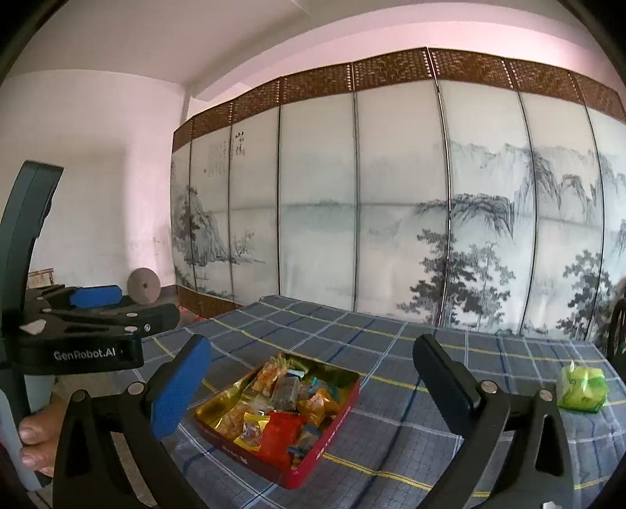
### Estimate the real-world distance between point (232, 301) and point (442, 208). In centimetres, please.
approximately 170.6 cm

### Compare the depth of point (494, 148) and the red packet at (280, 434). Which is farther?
point (494, 148)

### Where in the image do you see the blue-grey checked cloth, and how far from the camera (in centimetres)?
(391, 336), 67.2 cm

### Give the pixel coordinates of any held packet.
I can't tell, because I don't see any held packet.

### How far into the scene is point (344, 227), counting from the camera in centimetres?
approximately 132.6 cm

